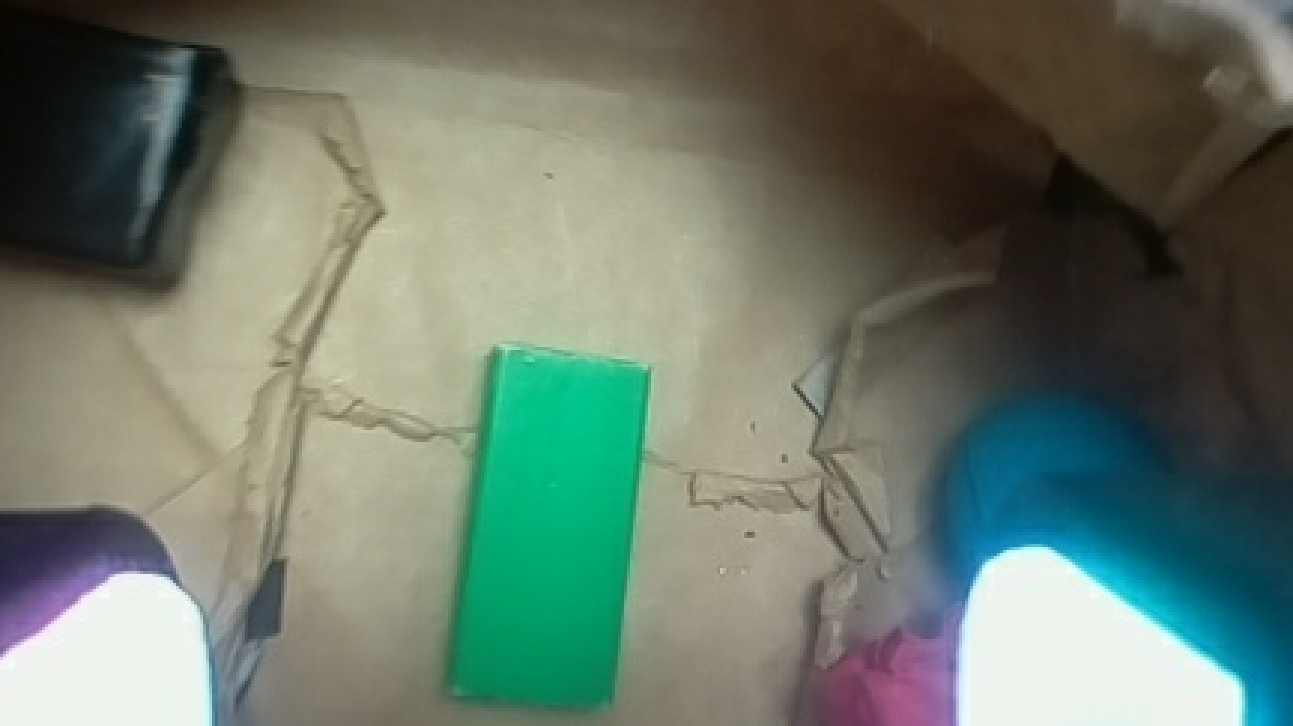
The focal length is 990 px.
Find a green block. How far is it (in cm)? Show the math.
Location: (553, 527)
Endpoints: (527, 705), (570, 352)
Span in the image = sqrt((570 - 527)**2 + (705 - 352)**2) = 356 px
Actual span ~ 6.2 cm
Distance = focal length * actual span / span in the image = 990 * 6.2 / 356 = 17.2 cm
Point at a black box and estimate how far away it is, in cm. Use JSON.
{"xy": [70, 144], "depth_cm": 17.7}
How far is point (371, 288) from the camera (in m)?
0.192
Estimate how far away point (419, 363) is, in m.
0.189
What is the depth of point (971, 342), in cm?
19.3
